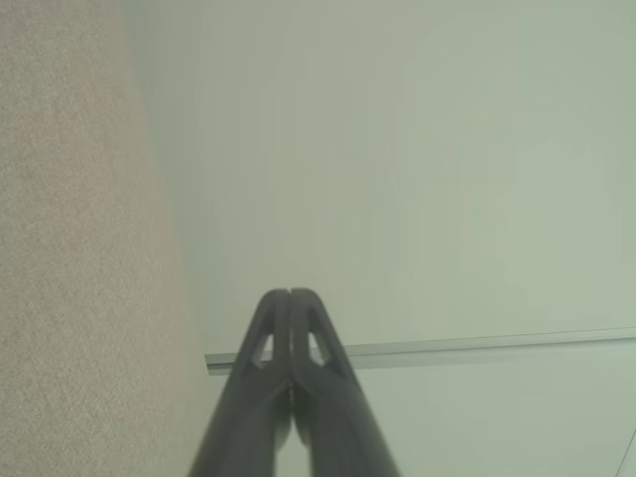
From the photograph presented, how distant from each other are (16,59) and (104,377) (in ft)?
0.607

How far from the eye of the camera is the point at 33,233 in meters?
0.233

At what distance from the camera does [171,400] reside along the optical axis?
0.410 metres

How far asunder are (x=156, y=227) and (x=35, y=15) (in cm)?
20.4

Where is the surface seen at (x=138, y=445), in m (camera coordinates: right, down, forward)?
(-0.128, 0.149, 0.330)

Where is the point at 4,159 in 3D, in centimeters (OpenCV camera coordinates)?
(-14.5, -3.7, 21.7)

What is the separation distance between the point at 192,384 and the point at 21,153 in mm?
323

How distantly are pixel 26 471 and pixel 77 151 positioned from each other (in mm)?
180

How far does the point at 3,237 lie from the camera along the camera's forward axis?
0.211 meters

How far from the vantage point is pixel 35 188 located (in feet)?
0.784

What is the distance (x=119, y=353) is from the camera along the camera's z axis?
1.031 feet

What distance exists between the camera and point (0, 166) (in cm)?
21.4

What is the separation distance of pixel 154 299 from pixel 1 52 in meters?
0.224

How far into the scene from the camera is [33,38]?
250mm

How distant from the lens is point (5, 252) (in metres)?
0.212

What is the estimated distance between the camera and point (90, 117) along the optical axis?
310mm

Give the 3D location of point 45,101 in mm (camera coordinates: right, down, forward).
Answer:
(-147, -75, 258)

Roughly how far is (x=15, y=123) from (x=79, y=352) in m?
0.127
